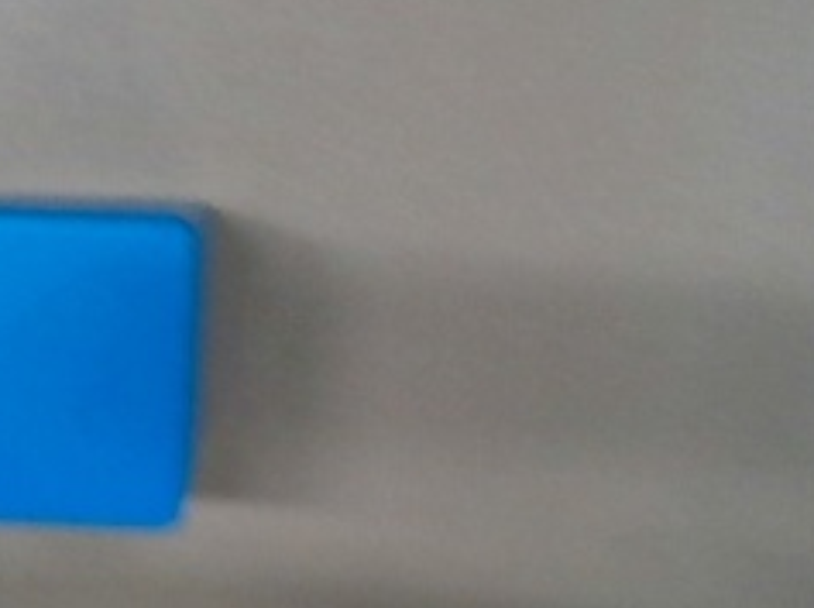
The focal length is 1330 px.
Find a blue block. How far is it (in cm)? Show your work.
Position in the image: (39, 365)
Edges: (33, 523), (45, 204)
Size in pixels = sqrt((45 - 33)^2 + (523 - 204)^2) = 319 px
True size ≈ 5.0 cm
Depth = focal length * true size / size in pixels = 1330 * 5.0 / 319 = 20.8 cm
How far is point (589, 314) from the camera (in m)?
0.255
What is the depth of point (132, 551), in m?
0.258
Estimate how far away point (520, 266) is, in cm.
25.4
